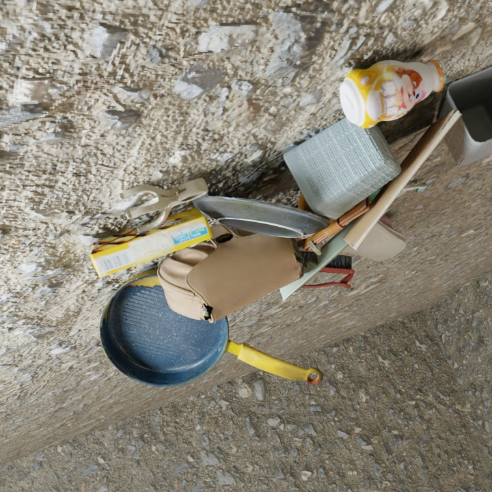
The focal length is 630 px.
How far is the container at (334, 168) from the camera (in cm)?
79.0
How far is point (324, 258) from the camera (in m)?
1.015
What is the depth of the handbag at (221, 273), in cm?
90.8
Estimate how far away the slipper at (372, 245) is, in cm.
122.4
